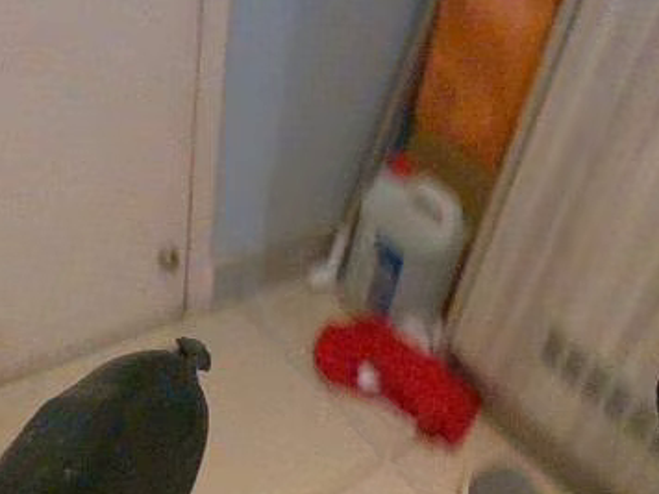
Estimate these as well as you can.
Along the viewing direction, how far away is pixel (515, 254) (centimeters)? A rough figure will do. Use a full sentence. The distance from the camera to pixel (515, 254) is 94 cm.
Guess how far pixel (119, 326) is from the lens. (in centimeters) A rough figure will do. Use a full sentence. Pixel (119, 326) has a depth from the camera of 108 cm.
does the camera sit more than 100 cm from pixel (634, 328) No
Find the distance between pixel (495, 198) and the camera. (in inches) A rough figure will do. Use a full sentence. Measured from the camera, pixel (495, 198) is 37 in away.
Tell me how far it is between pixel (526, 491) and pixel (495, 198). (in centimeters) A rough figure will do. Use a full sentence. The real-world distance between pixel (526, 491) and pixel (495, 198) is approximately 38 cm.
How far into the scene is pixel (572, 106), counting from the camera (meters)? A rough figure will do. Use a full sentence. In this image, the depth of pixel (572, 106) is roughly 0.83 m.
